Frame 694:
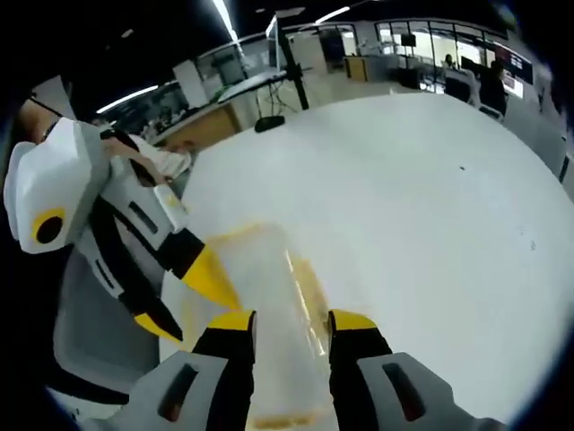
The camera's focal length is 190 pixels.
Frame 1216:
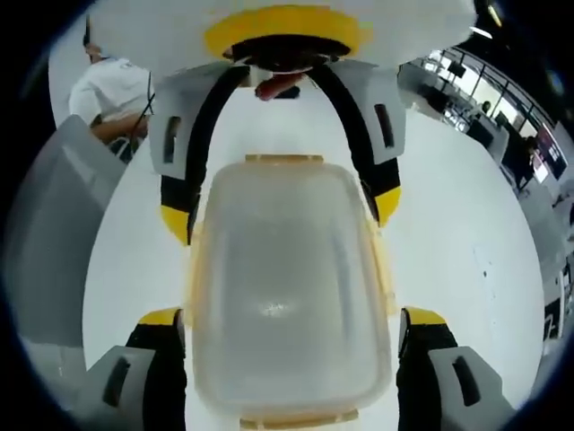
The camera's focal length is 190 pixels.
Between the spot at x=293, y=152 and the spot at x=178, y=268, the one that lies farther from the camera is the spot at x=293, y=152.
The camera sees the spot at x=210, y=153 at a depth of 10 inches.
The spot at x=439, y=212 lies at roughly 9 inches from the camera.
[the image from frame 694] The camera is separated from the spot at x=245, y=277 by 9 inches.
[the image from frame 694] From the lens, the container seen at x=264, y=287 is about 9 inches away.
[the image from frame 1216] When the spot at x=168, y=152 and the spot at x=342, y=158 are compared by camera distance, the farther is the spot at x=342, y=158.
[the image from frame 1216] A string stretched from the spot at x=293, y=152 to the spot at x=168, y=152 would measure 8 inches.
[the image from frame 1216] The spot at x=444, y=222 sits 9 inches from the camera.
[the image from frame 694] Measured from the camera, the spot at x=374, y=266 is 8 inches away.
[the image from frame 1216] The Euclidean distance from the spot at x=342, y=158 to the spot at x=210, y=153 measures 8 inches.
